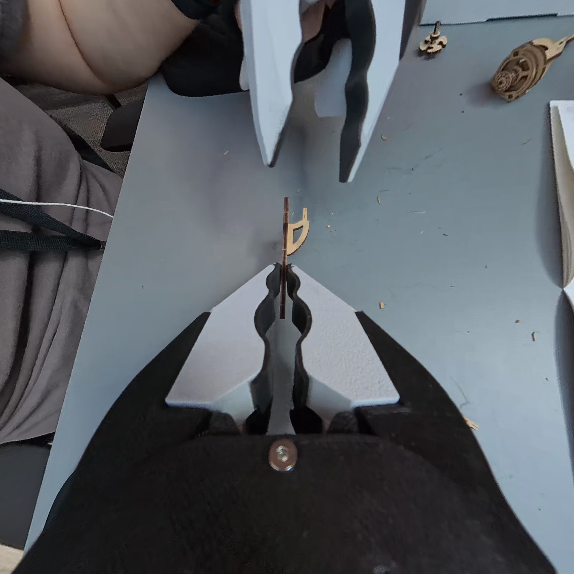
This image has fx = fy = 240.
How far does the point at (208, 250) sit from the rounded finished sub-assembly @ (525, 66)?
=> 10.7 inches
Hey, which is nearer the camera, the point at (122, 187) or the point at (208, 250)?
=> the point at (208, 250)
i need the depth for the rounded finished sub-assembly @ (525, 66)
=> 6.9 inches
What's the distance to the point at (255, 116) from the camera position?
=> 4.5 inches
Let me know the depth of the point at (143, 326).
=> 7.2 inches
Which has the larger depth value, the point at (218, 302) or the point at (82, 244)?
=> the point at (82, 244)
